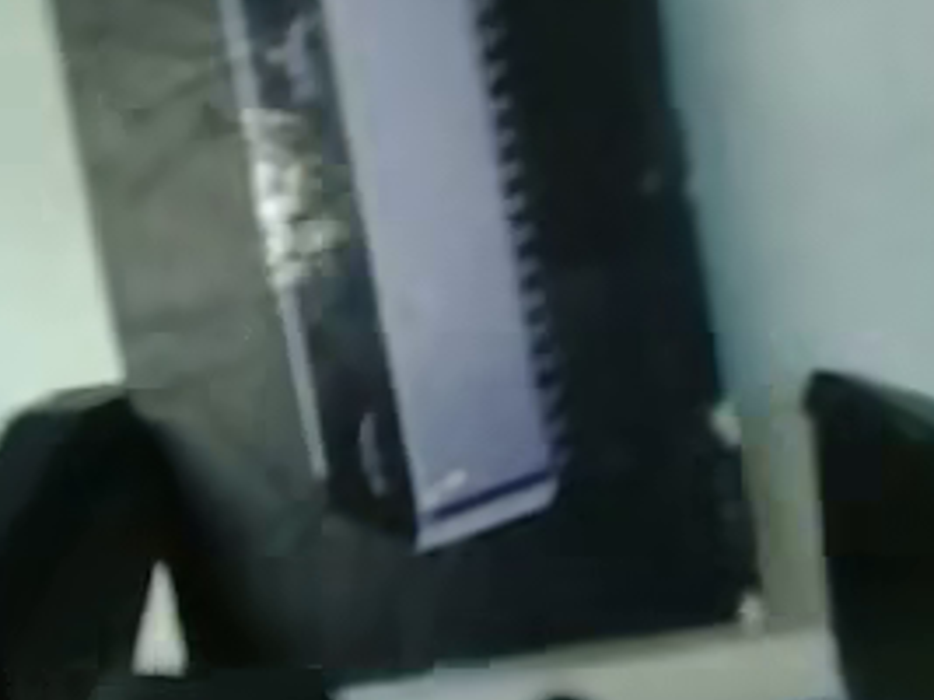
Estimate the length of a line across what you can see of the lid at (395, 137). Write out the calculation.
Physical span ≈ 5.4 cm
Opposite edges: (89, 191), (668, 90)
Span in the image = √((668 − 89)² + (191 − 90)²) = 588 px
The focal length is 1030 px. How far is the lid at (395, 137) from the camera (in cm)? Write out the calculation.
Depth = focal length × physical span ÷ span in the image = 1030 × 5.4 ÷ 588 = 9.5 cm
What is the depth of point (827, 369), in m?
0.11
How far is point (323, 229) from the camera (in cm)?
9.2
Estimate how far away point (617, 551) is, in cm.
9.2
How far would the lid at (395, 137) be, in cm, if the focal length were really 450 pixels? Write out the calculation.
Depth = focal length × physical span ÷ span in the image = 450 × 5.4 ÷ 588 = 4.1 cm
